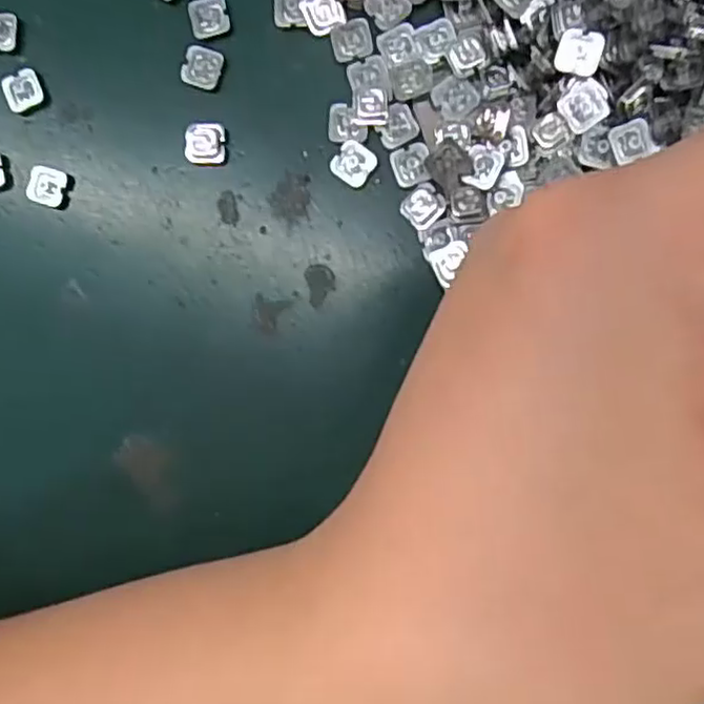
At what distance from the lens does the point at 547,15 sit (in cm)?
17.3

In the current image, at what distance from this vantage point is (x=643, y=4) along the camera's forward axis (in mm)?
167

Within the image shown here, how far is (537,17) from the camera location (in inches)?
6.84

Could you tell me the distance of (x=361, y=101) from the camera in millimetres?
180

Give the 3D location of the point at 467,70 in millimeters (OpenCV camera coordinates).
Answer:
(29, -70, 176)

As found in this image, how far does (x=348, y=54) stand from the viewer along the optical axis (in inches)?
7.13

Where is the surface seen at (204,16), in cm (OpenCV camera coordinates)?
(-3.8, -8.7, 18.3)

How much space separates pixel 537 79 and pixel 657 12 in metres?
0.030

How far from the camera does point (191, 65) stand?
0.184 m

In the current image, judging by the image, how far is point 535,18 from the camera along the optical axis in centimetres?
17.4

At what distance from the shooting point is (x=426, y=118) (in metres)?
0.179

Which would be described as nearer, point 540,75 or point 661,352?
point 661,352

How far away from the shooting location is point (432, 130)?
0.589 ft

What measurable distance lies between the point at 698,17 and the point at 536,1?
0.038 metres

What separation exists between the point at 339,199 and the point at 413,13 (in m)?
0.050

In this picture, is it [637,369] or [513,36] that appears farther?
[513,36]

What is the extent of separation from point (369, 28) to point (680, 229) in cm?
12.7

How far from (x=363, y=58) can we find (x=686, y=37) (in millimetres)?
78

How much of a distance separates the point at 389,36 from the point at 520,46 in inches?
1.31

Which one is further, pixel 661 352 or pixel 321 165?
pixel 321 165

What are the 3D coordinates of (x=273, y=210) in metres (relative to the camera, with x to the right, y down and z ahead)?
(-0.021, -0.038, 0.187)
